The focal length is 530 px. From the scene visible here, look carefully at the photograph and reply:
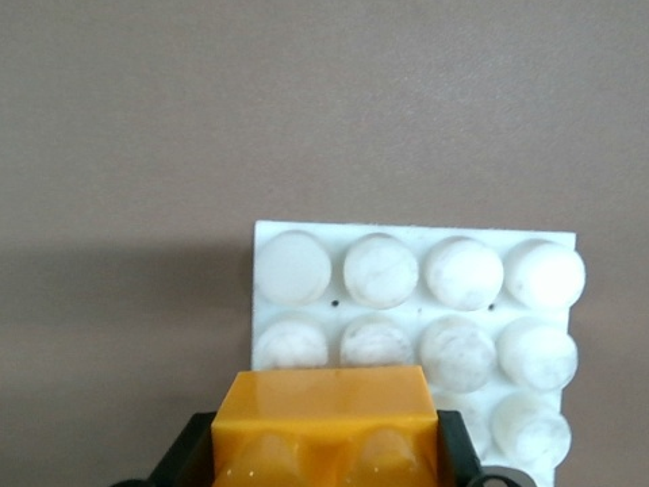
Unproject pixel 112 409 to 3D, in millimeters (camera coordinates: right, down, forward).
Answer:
(-85, 67, 219)

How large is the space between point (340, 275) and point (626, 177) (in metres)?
0.124

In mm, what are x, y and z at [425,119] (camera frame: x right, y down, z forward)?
(40, -49, 203)

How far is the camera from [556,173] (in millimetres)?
205

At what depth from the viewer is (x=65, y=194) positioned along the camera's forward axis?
208mm

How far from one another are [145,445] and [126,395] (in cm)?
2.3

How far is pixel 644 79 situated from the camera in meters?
0.200

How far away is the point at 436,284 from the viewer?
19.0 cm

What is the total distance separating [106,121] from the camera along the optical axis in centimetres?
20.4

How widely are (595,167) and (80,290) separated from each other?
21.2 centimetres

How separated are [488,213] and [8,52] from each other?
0.193 meters

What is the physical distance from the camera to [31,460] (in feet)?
0.728

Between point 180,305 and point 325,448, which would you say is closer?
point 325,448

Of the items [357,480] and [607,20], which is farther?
[607,20]

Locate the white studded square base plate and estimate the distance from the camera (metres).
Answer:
(465, 277), 0.187 metres

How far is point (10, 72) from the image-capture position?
0.663 feet

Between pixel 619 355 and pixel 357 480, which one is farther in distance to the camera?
pixel 619 355

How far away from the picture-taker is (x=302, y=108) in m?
0.203
